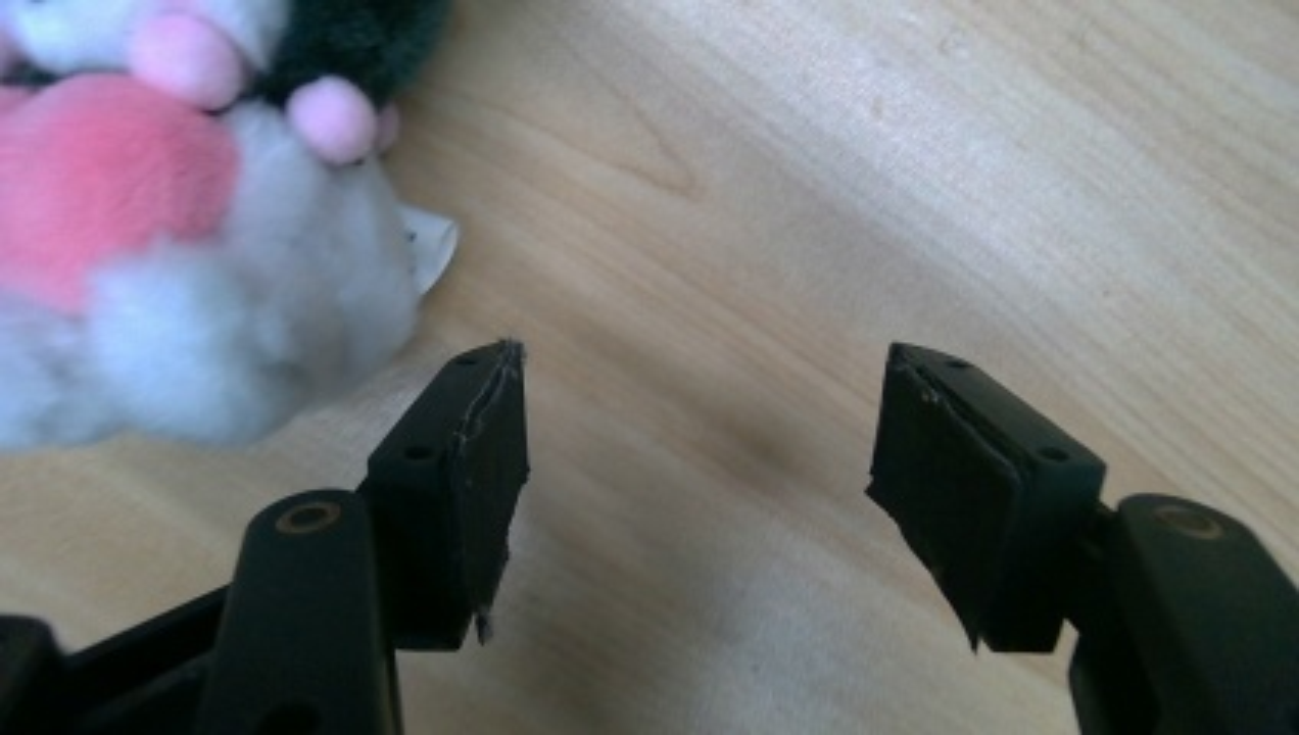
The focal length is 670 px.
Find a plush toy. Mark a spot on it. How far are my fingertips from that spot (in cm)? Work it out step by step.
Where the fingertips would meet: pixel (701, 406), depth ≈ 11.2 cm
Plush toy: pixel (212, 274), depth ≈ 7.0 cm
Ahead = object depth - fingertip depth = 7.0 - 11.2 = -4.2 cm
Right of the fingertips ≈ -5.5 cm
Down from the fingertips ≈ -1.6 cm
Straight-line distance = √(ahead² + right² + down²) = √((-4.2)² + (-5.5)² + (-1.6)²) = 7.1 cm
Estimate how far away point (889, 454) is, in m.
0.095
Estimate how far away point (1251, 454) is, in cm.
12.9
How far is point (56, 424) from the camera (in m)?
0.069
